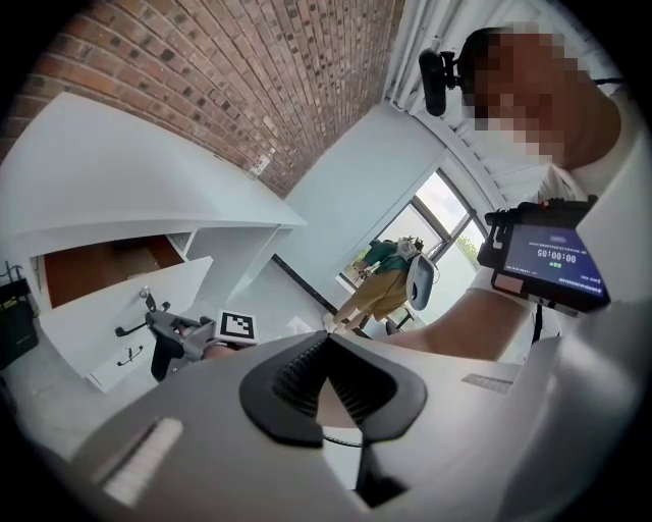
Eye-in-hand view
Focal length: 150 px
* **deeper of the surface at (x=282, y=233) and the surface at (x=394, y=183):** surface at (x=394, y=183)
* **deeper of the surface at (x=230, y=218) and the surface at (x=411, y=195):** surface at (x=411, y=195)
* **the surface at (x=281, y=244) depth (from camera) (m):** 1.96
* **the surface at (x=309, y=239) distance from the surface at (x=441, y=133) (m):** 2.31
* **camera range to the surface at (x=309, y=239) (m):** 1.91
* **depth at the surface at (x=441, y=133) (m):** 1.41
